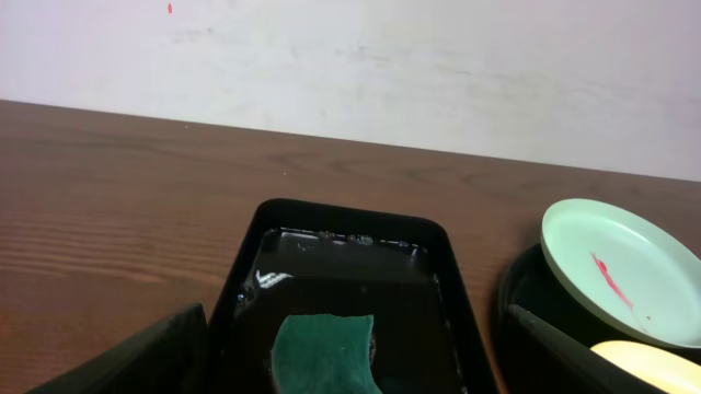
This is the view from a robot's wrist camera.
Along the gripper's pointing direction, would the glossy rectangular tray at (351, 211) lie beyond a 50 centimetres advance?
No
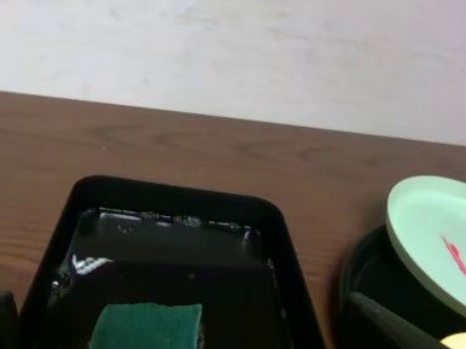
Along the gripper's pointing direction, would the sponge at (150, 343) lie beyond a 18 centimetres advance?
No
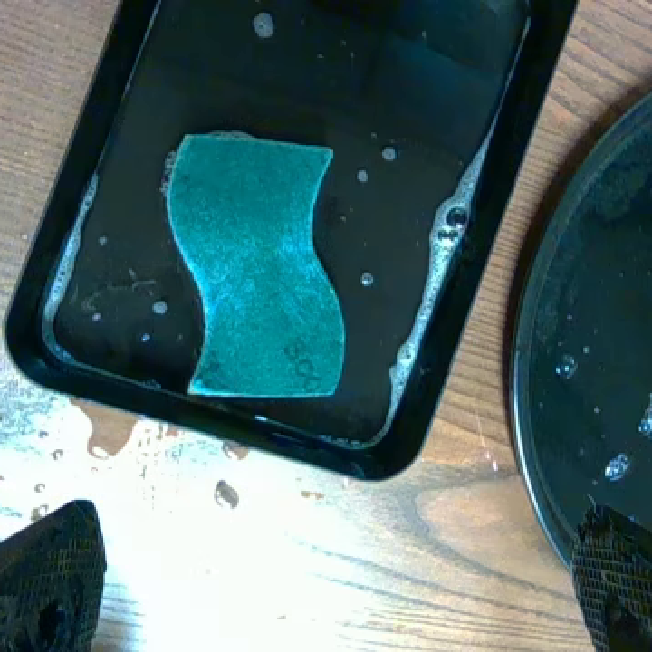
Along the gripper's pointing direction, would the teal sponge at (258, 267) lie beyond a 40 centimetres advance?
No
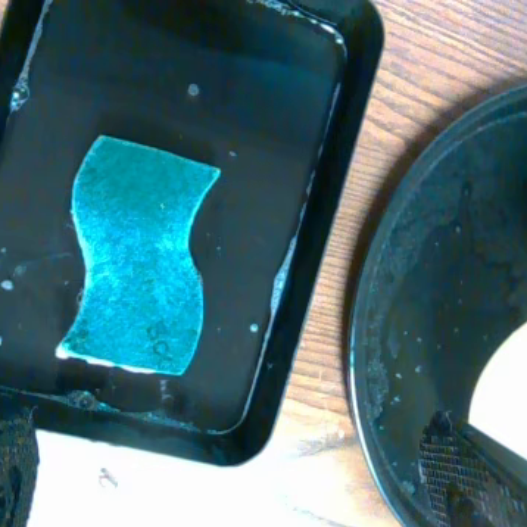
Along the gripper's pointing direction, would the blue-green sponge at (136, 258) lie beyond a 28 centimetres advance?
No
